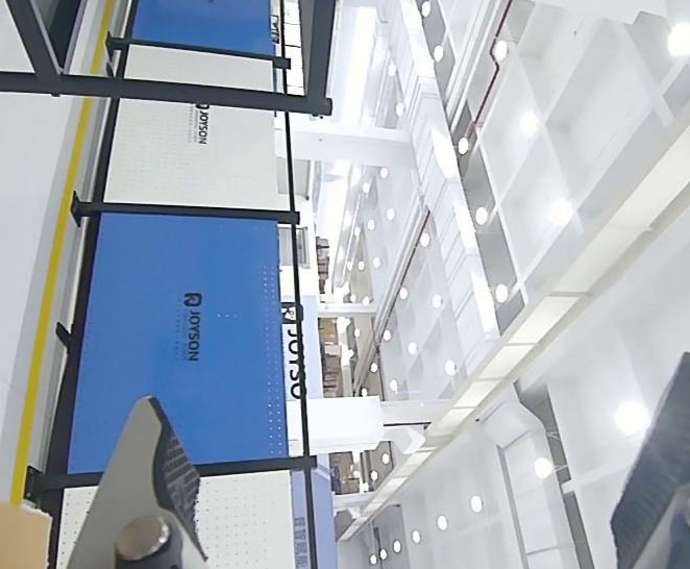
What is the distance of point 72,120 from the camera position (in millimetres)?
2830

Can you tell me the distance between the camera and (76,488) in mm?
2201

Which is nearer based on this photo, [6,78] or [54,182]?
[6,78]

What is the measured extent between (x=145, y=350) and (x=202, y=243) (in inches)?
24.99

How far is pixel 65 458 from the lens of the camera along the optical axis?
7.400ft

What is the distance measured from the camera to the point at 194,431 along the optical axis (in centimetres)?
236.6

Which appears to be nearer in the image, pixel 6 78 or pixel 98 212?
pixel 6 78

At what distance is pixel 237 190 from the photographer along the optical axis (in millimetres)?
3008

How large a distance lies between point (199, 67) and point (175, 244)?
125.8cm

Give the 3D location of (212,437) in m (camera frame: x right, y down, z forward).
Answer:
(-0.629, 0.730, 2.360)

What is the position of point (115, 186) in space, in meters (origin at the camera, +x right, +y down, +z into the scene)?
(-1.217, -0.479, 2.907)

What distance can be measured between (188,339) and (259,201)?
2.883ft

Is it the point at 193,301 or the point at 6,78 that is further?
the point at 193,301

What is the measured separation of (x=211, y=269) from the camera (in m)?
2.771

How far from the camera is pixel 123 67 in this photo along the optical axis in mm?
3276

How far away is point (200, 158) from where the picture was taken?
306.6cm

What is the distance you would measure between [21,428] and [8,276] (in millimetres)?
624

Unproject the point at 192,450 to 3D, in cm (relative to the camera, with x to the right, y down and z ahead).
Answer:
(-70.6, 77.8, 232.5)

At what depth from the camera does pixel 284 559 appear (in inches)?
82.90

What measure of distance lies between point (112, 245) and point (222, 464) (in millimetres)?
1262

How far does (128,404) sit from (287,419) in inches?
27.40
